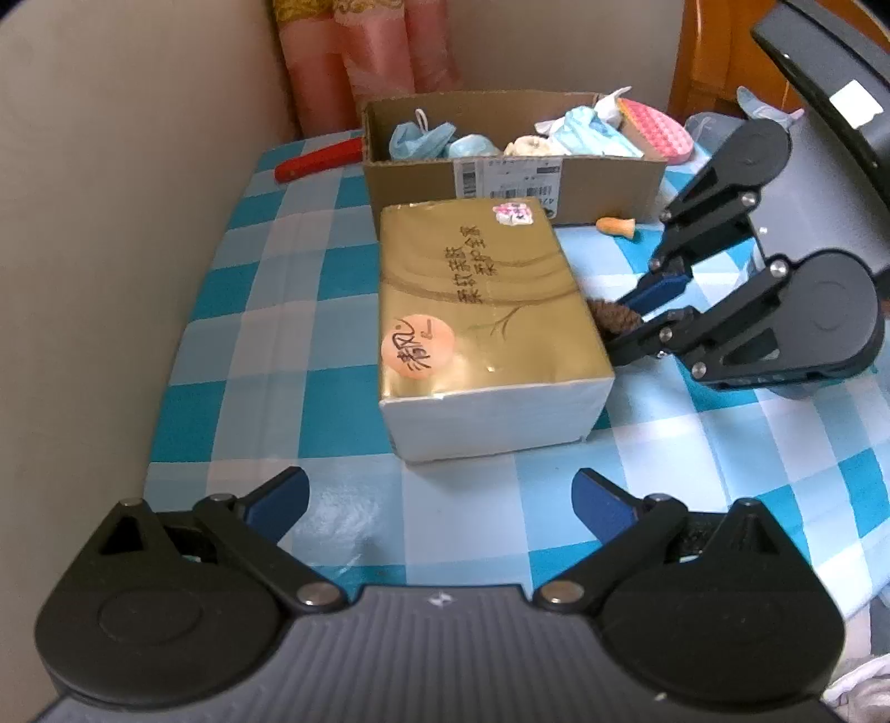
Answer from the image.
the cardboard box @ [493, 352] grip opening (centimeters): 9.0
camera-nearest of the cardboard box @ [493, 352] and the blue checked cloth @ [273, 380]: cardboard box
